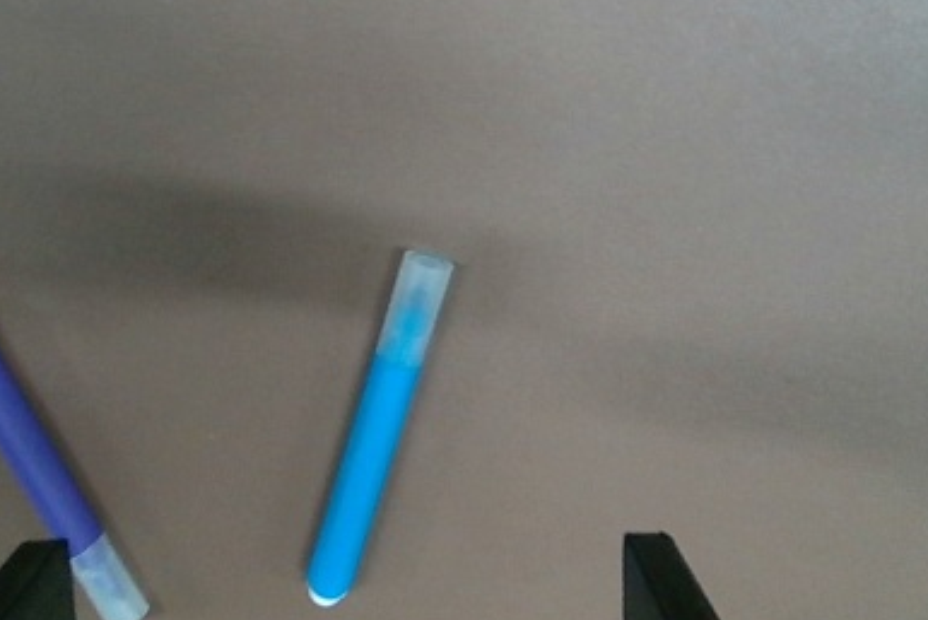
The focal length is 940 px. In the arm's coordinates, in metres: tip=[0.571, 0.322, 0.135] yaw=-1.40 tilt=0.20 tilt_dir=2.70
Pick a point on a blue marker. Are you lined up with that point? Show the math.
Blue marker: at (423, 278)
Where the gripper would land: (422, 281)
Offset right in the picture ≈ 0.000 m
Offset up in the picture ≈ 0.001 m
Picture right, in the arm's axes = (cos(yaw), sin(yaw)) = (cos(-1.40), sin(-1.40)) = (0.170, -0.985)
Picture up, in the arm's axes = (-sin(yaw), cos(yaw)) = (0.985, 0.170)
Move = offset right * picture right + offset up * picture up = 0.000 * (0.170, -0.985) + 0.001 * (0.985, 0.170) = (0.001, 0.000) m
Target = tip + move = (0.571, 0.322) + (0.001, 0.000) = (0.572, 0.322) m
Length of the move = sqrt(0.001^2 + 0.000^2) = 0.001 m
Lined up (within 0.02 m)? 0.001 < 0.02, so yes
